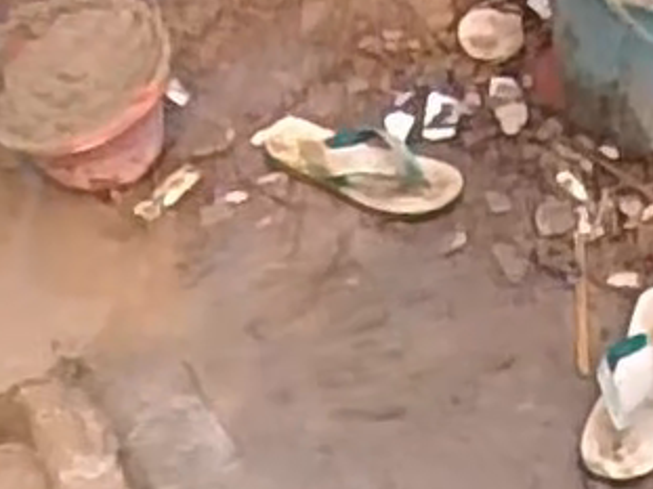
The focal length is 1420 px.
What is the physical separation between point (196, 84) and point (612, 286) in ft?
2.078

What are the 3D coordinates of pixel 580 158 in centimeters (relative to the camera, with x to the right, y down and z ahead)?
(32.8, -11.2, 183.7)

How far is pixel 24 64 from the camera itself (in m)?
1.759

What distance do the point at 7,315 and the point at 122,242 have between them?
0.164m

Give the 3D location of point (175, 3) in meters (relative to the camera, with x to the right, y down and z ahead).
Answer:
(-0.207, -0.333, 2.040)

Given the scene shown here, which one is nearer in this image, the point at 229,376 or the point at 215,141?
the point at 229,376

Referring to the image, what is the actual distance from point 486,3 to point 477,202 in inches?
12.37

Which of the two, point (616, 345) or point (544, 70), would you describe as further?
point (544, 70)

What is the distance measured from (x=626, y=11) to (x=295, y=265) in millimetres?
493

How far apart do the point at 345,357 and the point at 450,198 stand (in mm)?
265

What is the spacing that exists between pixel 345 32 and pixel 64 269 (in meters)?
0.523

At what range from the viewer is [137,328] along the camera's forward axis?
1670mm

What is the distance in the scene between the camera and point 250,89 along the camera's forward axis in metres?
1.934

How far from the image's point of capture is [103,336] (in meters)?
1.658

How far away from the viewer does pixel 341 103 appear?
1.915 m

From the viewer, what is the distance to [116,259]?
174.8 centimetres

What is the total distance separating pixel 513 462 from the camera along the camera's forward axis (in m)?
1.609

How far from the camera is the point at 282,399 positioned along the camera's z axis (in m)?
1.650

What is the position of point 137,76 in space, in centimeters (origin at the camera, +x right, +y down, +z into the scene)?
(-22.4, -19.9, 175.2)

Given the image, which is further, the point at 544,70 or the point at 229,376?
the point at 544,70

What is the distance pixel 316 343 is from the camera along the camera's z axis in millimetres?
1689
